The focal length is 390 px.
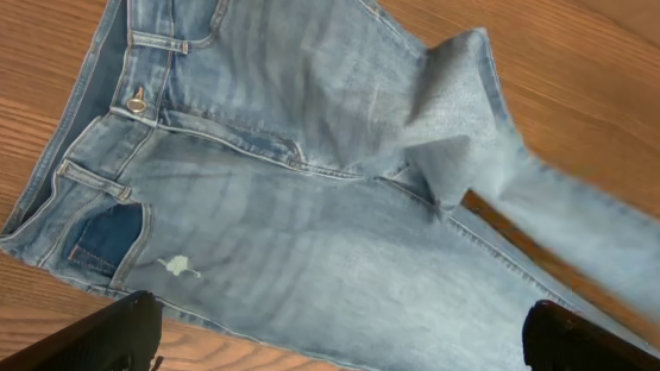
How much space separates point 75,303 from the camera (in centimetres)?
35.0

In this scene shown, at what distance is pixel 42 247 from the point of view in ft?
1.08

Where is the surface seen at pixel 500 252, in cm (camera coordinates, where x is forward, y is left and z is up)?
(47.7, -21.4, -8.4)

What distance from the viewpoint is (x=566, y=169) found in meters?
0.52

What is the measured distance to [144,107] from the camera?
0.36 meters

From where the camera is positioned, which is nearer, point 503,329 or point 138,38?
point 138,38

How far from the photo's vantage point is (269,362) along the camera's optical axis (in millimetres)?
394

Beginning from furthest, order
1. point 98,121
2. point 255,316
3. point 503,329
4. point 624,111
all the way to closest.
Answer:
1. point 624,111
2. point 503,329
3. point 255,316
4. point 98,121

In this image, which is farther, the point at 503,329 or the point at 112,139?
the point at 503,329

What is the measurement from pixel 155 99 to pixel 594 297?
59.9cm

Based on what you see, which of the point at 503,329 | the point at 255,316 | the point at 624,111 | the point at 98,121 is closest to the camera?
the point at 98,121

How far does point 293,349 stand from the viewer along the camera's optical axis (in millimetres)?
401

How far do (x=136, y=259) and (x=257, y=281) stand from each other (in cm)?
11.3

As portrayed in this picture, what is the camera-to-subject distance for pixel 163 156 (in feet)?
1.21

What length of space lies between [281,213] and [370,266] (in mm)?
116

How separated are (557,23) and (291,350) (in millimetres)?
550

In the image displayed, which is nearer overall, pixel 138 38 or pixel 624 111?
pixel 138 38

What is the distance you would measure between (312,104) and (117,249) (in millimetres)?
232

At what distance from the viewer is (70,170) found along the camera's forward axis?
1.127ft

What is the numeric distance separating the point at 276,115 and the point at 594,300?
49.4 cm

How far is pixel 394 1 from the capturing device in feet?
1.48

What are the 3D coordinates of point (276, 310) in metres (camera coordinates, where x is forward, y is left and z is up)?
(0.398, 0.054, -0.127)

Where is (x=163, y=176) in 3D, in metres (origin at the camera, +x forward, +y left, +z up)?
(0.369, 0.156, 0.009)
